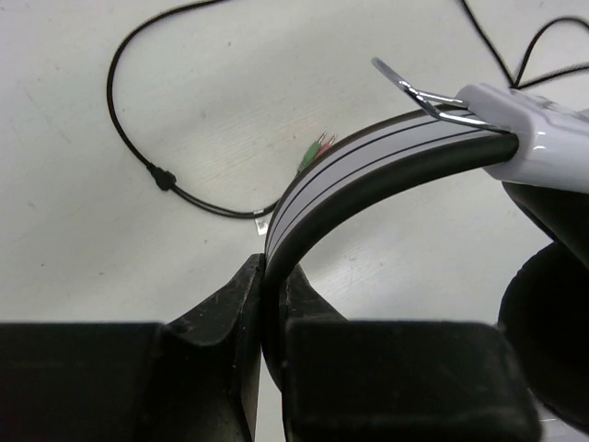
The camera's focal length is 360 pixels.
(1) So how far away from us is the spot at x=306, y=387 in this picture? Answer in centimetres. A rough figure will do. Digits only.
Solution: 3
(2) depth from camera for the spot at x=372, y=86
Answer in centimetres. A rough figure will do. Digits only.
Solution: 37
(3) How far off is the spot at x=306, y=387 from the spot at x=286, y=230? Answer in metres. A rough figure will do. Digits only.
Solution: 0.08
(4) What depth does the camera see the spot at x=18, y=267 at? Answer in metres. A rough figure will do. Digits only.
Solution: 0.30
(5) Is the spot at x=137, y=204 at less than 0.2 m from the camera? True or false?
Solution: False
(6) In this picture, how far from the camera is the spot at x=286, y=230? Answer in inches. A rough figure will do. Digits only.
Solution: 4
